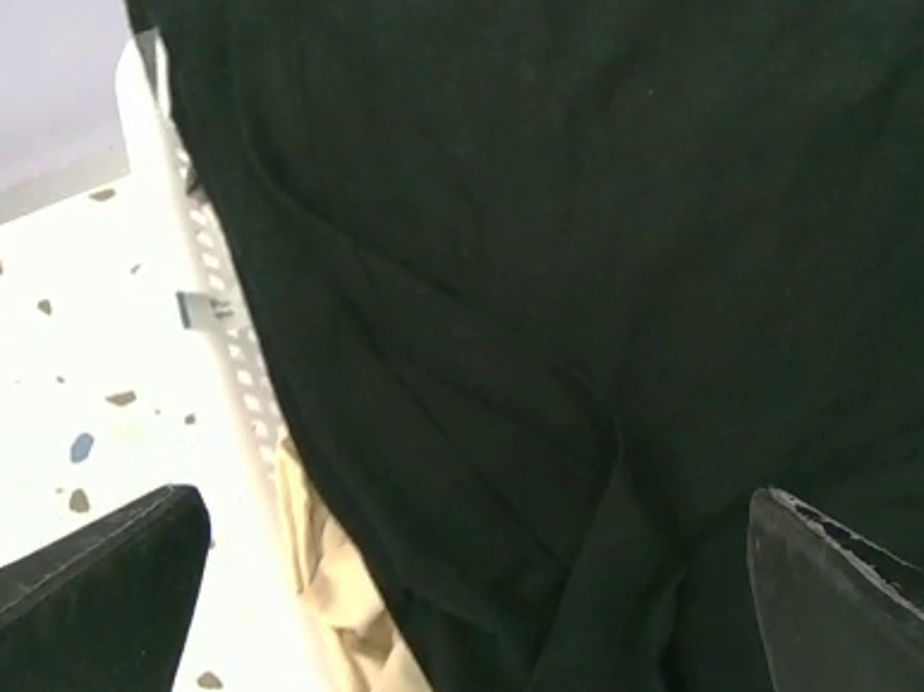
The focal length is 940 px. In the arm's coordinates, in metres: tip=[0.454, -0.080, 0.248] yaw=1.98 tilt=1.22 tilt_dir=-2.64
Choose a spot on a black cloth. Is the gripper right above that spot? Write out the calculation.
Black cloth: at (649, 175)
Spot straight below the gripper: (600, 594)
Offset right in the image: about 0.023 m
Offset up in the image: about 0.107 m
Image right, in the arm's axes = (cos(yaw), sin(yaw)) = (cos(1.98), sin(1.98)) = (-0.398, 0.917)
Image up, in the arm's axes = (-sin(yaw), cos(yaw)) = (-0.917, -0.398)
Move = offset right * image right + offset up * image up = 0.023 * (-0.398, 0.917) + 0.107 * (-0.917, -0.398) = (-0.107, -0.021) m
Target = tip + move = (0.454, -0.080) + (-0.107, -0.021) = (0.347, -0.101) m
Distance to move = sqrt((-0.107)^2 + (-0.021)^2) = 0.109 m
Lined up (within 0.02 m)? 0.109 >= 0.02, so no
